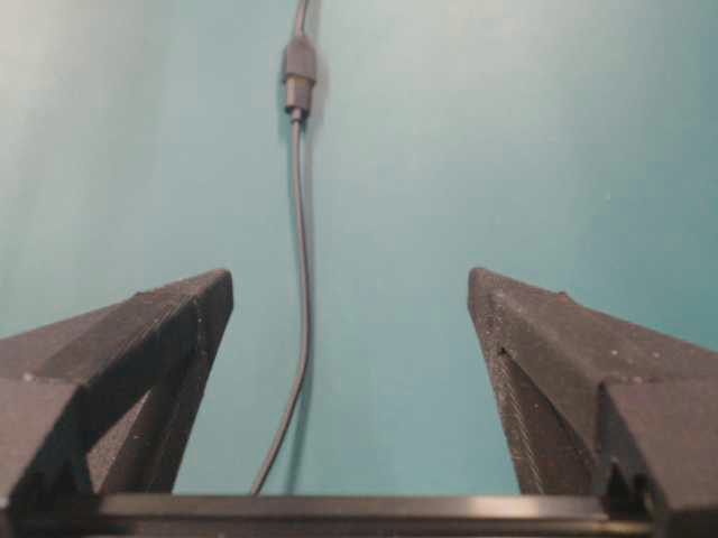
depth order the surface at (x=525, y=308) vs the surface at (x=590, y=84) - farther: the surface at (x=590, y=84)
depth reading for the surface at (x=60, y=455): 9 cm
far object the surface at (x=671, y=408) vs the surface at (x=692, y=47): the surface at (x=692, y=47)
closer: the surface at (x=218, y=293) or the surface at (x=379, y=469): the surface at (x=218, y=293)
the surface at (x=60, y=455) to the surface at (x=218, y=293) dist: 6 cm
